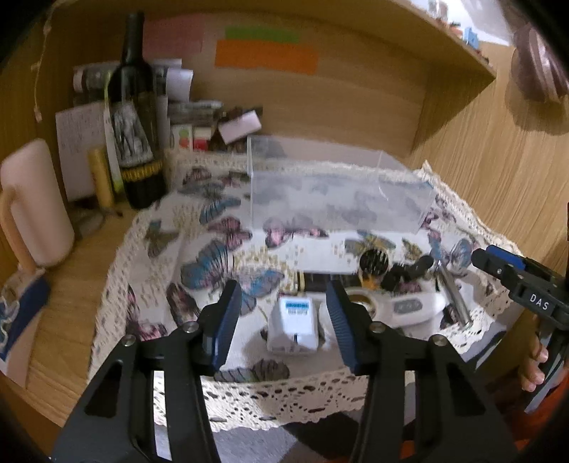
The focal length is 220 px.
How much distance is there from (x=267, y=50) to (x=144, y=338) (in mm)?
480

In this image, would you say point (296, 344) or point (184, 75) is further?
point (184, 75)

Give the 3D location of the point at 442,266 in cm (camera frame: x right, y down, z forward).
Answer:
(21.9, 5.0, 24.3)

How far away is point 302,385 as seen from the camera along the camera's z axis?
0.12m

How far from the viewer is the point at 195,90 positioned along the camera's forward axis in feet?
1.12

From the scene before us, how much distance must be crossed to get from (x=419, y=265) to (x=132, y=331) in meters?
0.29

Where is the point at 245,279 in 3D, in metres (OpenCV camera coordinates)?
(-0.036, 0.045, 0.198)

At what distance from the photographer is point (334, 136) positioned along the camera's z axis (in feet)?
1.53

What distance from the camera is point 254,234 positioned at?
9.77 inches

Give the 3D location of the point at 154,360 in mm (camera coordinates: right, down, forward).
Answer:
(-48, 48, 60)

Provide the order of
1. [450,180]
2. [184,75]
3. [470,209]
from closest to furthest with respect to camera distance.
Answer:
1. [184,75]
2. [470,209]
3. [450,180]

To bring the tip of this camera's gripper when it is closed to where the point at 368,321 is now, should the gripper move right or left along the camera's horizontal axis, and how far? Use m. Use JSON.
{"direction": "right", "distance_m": 0.035}

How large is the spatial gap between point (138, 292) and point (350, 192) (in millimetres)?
241

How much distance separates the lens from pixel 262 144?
33.9cm

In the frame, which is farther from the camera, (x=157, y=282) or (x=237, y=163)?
(x=237, y=163)

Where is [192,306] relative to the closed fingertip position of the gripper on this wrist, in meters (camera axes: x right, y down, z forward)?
(-0.076, 0.028, 0.032)

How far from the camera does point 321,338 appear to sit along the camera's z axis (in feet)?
0.51

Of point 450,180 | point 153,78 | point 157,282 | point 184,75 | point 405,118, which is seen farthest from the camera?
point 405,118

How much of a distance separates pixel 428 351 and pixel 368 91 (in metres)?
0.52

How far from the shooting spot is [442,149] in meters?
0.41

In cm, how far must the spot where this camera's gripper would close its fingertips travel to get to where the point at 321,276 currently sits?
7.7

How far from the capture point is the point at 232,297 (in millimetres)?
100

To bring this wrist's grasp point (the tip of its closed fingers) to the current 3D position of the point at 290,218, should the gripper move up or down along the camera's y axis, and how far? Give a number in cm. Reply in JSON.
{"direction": "up", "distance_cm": 4.8}

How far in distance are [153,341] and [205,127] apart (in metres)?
0.33

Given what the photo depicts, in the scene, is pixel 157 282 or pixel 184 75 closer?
pixel 157 282

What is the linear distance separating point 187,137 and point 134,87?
13.1 centimetres

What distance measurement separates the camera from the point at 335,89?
39.4cm
